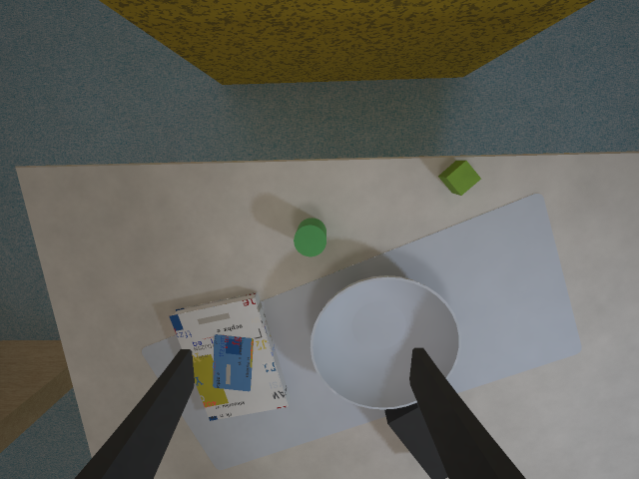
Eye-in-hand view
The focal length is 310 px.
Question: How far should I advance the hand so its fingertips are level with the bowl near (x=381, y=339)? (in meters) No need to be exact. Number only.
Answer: 0.28

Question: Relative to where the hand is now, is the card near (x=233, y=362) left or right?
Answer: left

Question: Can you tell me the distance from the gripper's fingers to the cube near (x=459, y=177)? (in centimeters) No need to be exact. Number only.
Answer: 31

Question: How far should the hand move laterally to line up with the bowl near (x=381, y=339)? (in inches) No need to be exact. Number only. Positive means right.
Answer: 4

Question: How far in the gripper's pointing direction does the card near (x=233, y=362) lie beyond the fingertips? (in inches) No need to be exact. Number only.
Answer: 11

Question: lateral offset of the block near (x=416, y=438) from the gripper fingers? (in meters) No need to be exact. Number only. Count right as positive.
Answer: 0.15

